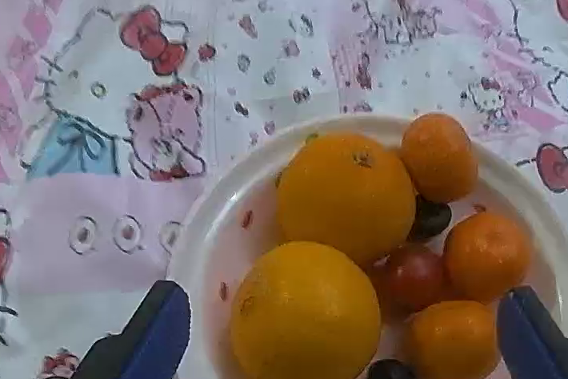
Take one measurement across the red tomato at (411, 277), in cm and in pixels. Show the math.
Actual span ≈ 3.0 cm
Edges: (398, 248), (425, 307)
Apparent span = √((425 − 398)² + (307 − 248)²) = 65 px
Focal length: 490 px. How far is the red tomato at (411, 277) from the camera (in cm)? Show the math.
Distance = focal length × actual span / apparent span = 490 × 3.0 / 65 = 22.6 cm
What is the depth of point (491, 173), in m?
0.259
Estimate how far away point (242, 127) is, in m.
0.261
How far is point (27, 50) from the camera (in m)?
0.259
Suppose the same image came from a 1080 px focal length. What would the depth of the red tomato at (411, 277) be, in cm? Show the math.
Distance = focal length × actual span / apparent span = 1080 × 3.0 / 65 = 49.8 cm
